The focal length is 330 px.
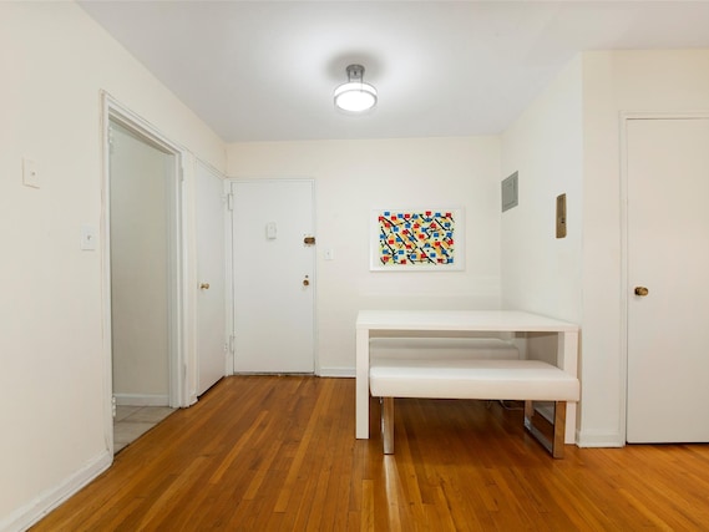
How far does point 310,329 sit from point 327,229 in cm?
100

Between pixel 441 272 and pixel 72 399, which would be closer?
pixel 72 399

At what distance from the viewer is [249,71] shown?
209 cm

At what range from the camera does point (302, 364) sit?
3.27m

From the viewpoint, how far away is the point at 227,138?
126 inches

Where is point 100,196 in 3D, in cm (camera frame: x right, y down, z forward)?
(-133, -36, 169)

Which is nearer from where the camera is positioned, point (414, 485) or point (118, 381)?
point (414, 485)

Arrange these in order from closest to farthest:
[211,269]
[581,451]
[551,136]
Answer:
[581,451], [551,136], [211,269]

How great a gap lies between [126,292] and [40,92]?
5.20ft

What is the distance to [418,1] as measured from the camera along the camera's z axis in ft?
5.13

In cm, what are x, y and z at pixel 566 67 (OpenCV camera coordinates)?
(134, -125, 211)

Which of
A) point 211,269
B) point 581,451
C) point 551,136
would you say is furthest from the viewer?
point 211,269

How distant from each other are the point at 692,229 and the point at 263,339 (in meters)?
3.31

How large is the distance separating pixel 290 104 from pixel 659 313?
9.19 feet

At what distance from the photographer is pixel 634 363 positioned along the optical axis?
1.98m

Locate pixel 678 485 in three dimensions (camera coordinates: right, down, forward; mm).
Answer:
(1569, 1064, 1625)

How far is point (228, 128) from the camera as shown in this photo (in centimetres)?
296

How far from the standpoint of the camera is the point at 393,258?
324 centimetres

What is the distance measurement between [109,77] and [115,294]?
5.26ft

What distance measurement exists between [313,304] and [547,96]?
2.54 meters

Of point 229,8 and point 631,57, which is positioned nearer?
point 229,8

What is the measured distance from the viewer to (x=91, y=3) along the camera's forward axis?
154 centimetres

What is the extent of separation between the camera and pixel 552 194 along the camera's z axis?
228 centimetres
